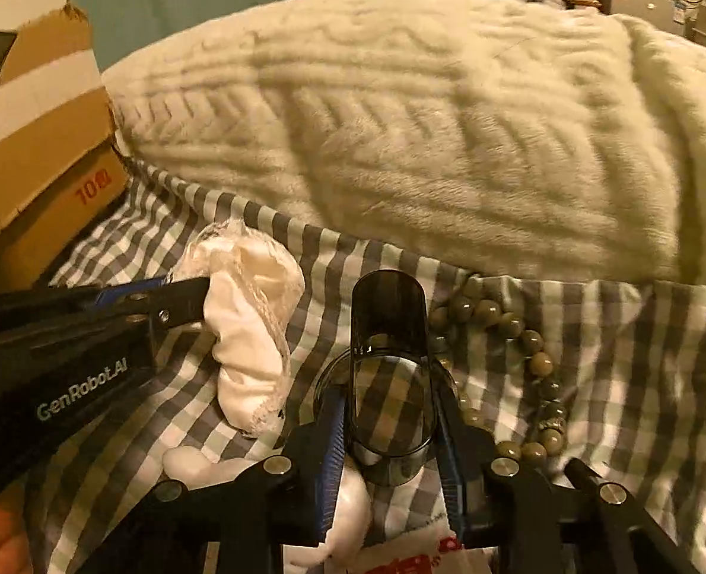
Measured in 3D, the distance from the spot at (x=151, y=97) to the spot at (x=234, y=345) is 232 mm.
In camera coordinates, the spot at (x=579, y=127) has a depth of 143 mm.
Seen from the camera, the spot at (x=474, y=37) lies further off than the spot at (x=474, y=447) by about 82 mm.
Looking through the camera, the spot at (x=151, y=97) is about 241 mm away.
